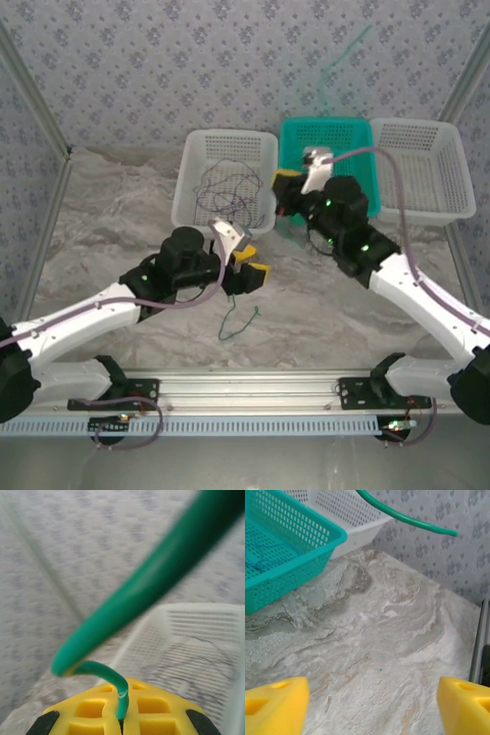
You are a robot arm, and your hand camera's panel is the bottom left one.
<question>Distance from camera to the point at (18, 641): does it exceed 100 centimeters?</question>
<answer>no</answer>
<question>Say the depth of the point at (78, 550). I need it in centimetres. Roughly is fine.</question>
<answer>66 centimeters</answer>
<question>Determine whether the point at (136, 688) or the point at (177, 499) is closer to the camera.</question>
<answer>the point at (136, 688)</answer>
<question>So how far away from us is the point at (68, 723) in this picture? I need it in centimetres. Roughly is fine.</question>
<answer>6 centimeters</answer>
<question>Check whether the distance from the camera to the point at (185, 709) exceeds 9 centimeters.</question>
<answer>no</answer>
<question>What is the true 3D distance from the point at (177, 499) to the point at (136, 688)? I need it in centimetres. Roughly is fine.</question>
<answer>45 centimeters</answer>
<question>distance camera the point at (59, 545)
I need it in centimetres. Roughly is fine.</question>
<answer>68 centimeters</answer>
